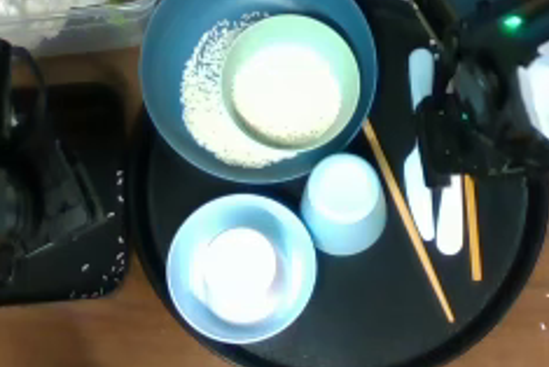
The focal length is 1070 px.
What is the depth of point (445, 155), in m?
0.797
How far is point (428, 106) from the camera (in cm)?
81.1
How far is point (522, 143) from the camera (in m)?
0.755
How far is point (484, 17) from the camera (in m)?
0.703
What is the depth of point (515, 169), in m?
0.795
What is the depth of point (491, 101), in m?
0.645
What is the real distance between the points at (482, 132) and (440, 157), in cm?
5.9
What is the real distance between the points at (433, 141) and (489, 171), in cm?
4.7
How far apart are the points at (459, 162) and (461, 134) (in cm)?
2.4
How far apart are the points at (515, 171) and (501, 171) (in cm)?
1.3
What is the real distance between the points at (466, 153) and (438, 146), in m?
0.021
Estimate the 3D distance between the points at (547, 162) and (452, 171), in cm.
7.3
